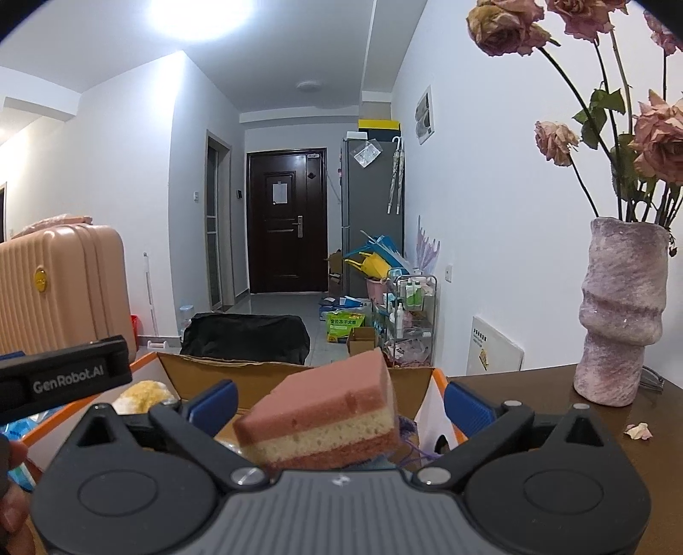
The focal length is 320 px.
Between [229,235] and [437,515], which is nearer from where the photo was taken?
[437,515]

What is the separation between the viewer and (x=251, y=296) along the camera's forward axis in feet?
14.872

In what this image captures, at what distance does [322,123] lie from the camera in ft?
12.894

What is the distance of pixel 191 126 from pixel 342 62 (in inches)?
63.86

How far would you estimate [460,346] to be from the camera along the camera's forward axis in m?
1.479

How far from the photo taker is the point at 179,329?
252.4 centimetres

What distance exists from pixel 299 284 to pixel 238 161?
1.988m

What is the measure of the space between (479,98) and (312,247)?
11.708ft

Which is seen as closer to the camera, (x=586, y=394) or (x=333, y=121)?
(x=586, y=394)

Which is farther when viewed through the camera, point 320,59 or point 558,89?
point 320,59

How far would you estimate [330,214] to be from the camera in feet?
14.233

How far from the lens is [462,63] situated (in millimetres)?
1088

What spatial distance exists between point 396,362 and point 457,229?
92.5 centimetres

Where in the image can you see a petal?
(638,430)

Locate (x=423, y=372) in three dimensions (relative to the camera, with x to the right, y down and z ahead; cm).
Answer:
(8.0, 6.4, 30.7)

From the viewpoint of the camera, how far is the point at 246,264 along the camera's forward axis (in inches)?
176.49

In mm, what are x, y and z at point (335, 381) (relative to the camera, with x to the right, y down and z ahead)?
(-3, 29, 126)

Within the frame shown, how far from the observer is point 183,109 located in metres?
2.181
